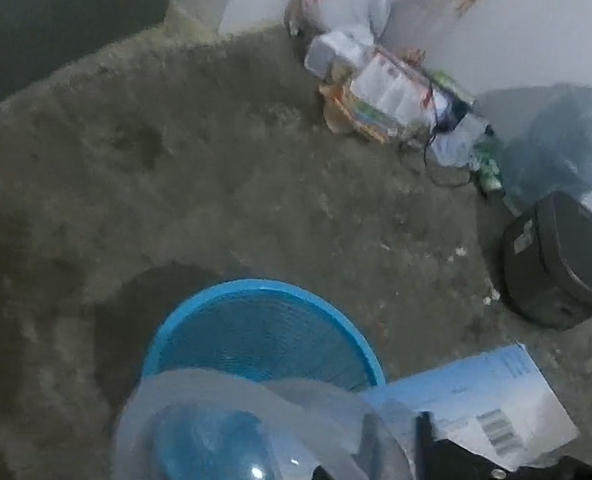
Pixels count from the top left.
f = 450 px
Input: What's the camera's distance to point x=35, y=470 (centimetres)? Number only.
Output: 45.7
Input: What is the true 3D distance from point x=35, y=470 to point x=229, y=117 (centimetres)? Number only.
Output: 72.7
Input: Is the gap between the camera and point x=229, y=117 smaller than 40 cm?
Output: no
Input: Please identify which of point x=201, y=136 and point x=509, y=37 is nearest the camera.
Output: point x=201, y=136
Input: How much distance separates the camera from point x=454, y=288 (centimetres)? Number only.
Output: 85.9
